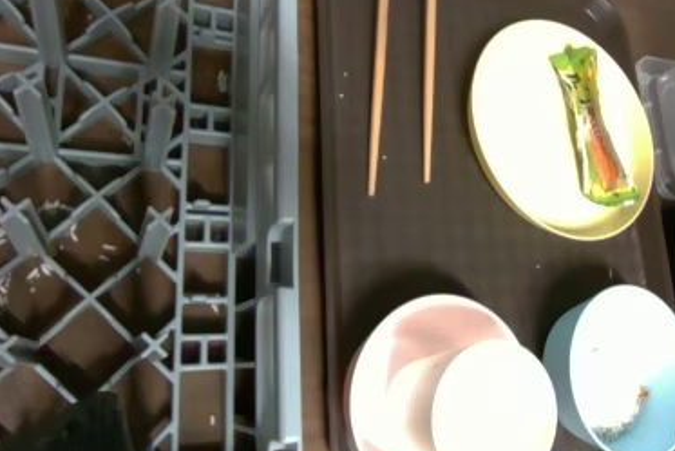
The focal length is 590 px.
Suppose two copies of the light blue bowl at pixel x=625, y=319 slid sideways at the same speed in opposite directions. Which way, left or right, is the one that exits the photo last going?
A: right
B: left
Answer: B
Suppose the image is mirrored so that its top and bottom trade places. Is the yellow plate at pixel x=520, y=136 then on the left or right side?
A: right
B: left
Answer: A
